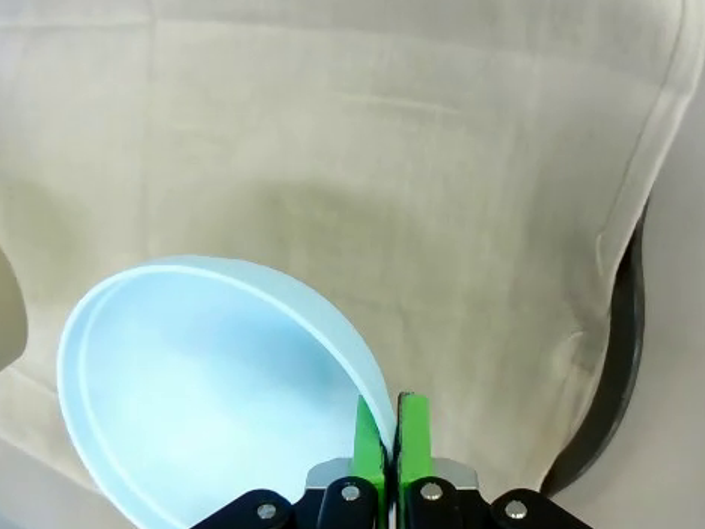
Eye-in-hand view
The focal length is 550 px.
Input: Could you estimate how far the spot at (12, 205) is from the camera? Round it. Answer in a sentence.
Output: In this image, the depth of the spot at (12, 205) is roughly 0.27 m.
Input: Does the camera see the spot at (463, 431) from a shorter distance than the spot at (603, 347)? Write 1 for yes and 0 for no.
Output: 0
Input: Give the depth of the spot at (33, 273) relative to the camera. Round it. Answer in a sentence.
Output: The spot at (33, 273) lies at roughly 0.28 m from the camera.
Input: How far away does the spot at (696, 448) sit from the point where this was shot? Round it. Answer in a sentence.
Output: The spot at (696, 448) is at a depth of 0.20 m.
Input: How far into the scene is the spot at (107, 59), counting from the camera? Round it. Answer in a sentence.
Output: Relative to the camera, the spot at (107, 59) sits at a depth of 0.22 m.
